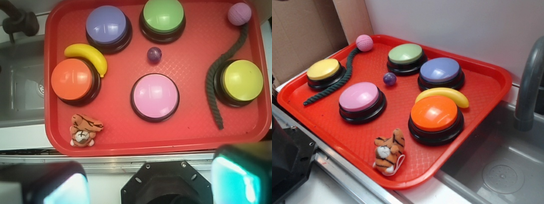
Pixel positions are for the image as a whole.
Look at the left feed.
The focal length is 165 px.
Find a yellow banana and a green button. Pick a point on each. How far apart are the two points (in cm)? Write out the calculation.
Yellow banana: pixel (90, 56), depth ≈ 28.7 cm
Green button: pixel (162, 13), depth ≈ 27.8 cm
Gap in the image plane ≈ 14.6 cm
Depth gap = 28.7 - 27.8 = 0.9 cm
Total distance = sqrt(gap in the image plane^2 + depth gap^2) = sqrt(14.6^2 + 0.9^2) = 14.6 cm
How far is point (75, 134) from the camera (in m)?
0.275
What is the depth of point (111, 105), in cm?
30.0
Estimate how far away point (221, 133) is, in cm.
30.1
